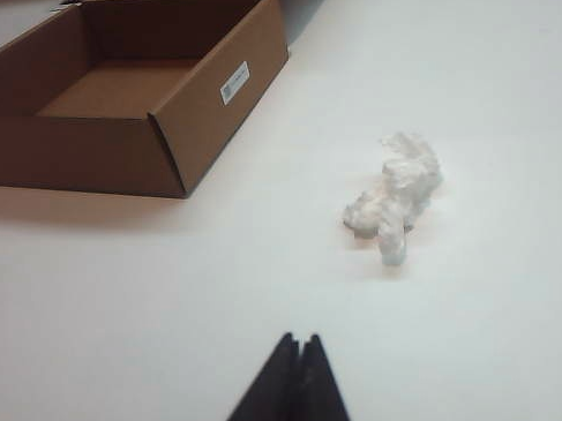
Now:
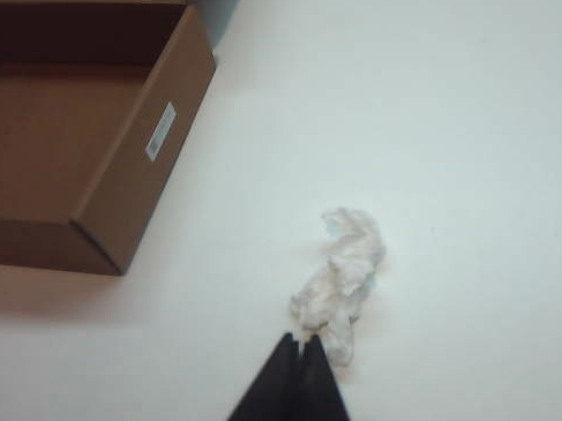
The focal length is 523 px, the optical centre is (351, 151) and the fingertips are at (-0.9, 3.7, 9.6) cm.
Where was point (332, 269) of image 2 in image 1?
[386, 174]
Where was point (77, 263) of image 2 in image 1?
[146, 179]
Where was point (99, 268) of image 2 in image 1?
[167, 185]
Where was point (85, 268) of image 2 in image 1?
[153, 187]
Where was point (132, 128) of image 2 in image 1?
[211, 64]
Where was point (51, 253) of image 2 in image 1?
[125, 166]
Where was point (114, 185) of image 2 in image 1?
[190, 103]
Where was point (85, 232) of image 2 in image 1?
[160, 129]
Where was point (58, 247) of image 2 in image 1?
[132, 156]
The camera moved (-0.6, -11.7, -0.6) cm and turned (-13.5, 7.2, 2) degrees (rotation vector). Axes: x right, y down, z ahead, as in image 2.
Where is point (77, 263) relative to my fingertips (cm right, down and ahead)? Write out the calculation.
In image 1: (146, 179)
Lens distortion: small
Corrected for the turn = (146, 179) rotated by (13.5, -7.2, -2) degrees = (61, 61)
Shift in y = 61 - 263 = -202 px
Pixels from centre = 61 - 151 = -90 px
Depth = (focal length * move down - pixels from centre * move ahead) / shift = (523 * (-11.7) - (-90) * (-0.6)) / (-202) = (-6119.1 - 54) / (-202) = -6173.1 / (-202) = 30.6 cm
Right of the camera ≈ -15.9 cm
Down from the camera ≈ 6.5 cm
Offset = (right, down, depth) - fingertips = (-15.9, 6.5, 30.6) - (-0.9, 3.7, 9.6) = (-15.0, 2.8, 21.0) cm
Would closing now pinch that exact spot? no
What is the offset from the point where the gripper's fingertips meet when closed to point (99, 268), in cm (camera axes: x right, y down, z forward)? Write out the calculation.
In image 1: (167, 185)
Lens distortion: small
Corrected for the turn = (167, 185) rotated by (13.5, -7.2, -2) degrees = (86, 67)
Shift in y = 67 - 268 = -201 px
Pixels from centre = 67 - 151 = -84 px
Depth = (focal length * move down - pixels from centre * move ahead) / shift = (523 * (-11.7) - (-84) * (-0.6)) / (-201) = (-6119.1 - 50.4) / (-201) = -6169.5 / (-201) = 30.7 cm
Right of the camera = (x - centre x) * depth / focal length = (99 - 351) * 30.7 / 523 = -14.8 cm
Down from the camera = (y - centre y) * depth / focal length = (268 - 151) * 30.7 / 523 = 6.9 cm
Offset = (right, down, depth) - fingertips = (-14.8, 6.9, 30.7) - (-0.9, 3.7, 9.6) = (-13.9, 3.2, 21.1) cm
Would closing now pinch that exact spot? no
